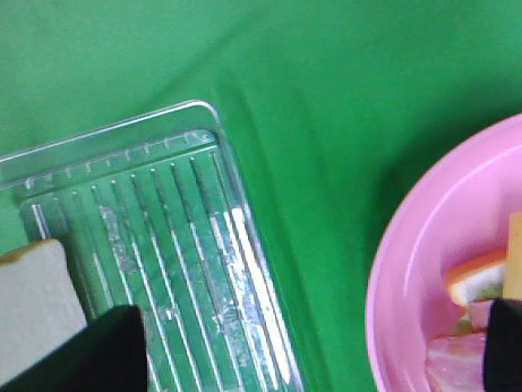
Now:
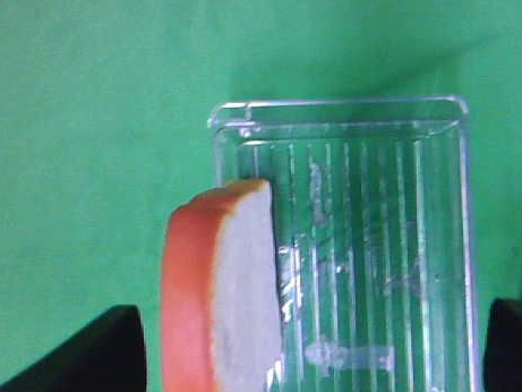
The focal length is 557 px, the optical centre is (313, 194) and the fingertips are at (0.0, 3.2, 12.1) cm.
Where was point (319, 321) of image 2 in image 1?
[157, 378]
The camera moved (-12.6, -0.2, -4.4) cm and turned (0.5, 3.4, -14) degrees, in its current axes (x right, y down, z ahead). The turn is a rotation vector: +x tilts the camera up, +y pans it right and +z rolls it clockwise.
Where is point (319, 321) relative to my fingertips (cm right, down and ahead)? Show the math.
Match in image 1: (157, 378)
Lens distortion: small
Without the rotation = (157, 378) rotated by (-0.5, -3.4, 14) degrees = (79, 339)
Parallax in x = 79 - 319 = -240 px
Pixels from centre = 79 - 313 = -234 px
Depth = (focal length * move right - pixels from centre * move ahead) / parallax = (557 * (-12.6) - (-234) * (-4.4)) / (-240) = (-7018.2 - 1029.6) / (-240) = -8047.8 / (-240) = 33.5 cm
Right of the camera = (x - centre x) * depth / focal length = (319 - 313) * 33.5 / 557 = 0.4 cm
Down from the camera = (y - centre y) * depth / focal length = (321 - 194) * 33.5 / 557 = 7.6 cm
From the fingertips = (right, down, depth) - fingertips = (0.4, 7.6, 33.5) - (0.0, 3.2, 12.1) = (0.4, 4.4, 21.4) cm
Would the fingertips close on that exact spot? no
